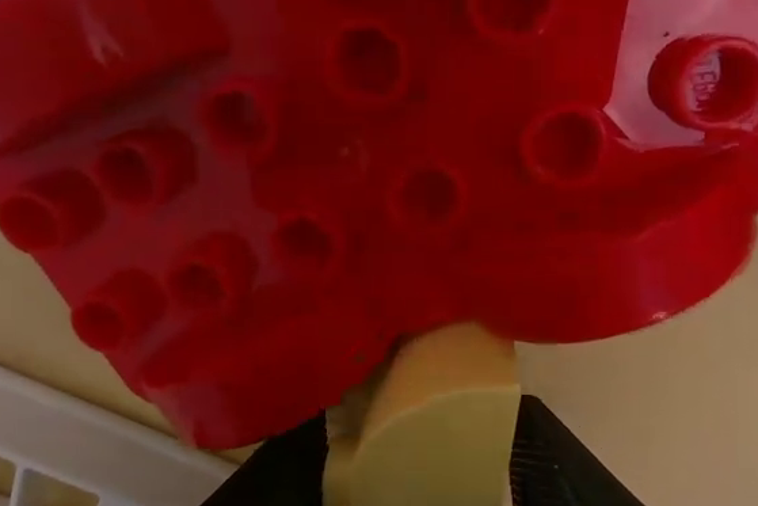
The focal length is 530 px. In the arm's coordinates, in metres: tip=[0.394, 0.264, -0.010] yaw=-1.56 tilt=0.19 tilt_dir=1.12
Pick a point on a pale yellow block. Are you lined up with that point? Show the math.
Pale yellow block: at (431, 483)
Where the gripper would land: (419, 429)
Offset right in the image ≈ 0.006 m
Offset up in the image ≈ 0.012 m (measured parallel to the ground, though from here the point appears below the landing spot)
Image right, in the arm's axes = (cos(yaw), sin(yaw)) = (cos(-1.56), sin(-1.56)) = (0.011, -1.000)
Image up, in the arm's axes = (-sin(yaw), cos(yaw)) = (1.000, 0.011)
Move = offset right · image right + offset up · image up = 0.006 · (0.011, -1.000) + 0.012 · (1.000, 0.011) = (0.012, -0.006) m
New position = tip + move = (0.394, 0.264) + (0.012, -0.006) = (0.406, 0.258) m
Distance to move = √(0.012² + (-0.006)²) = 0.013 m
Lined up (within 0.02 m)? 0.013 < 0.02, so yes
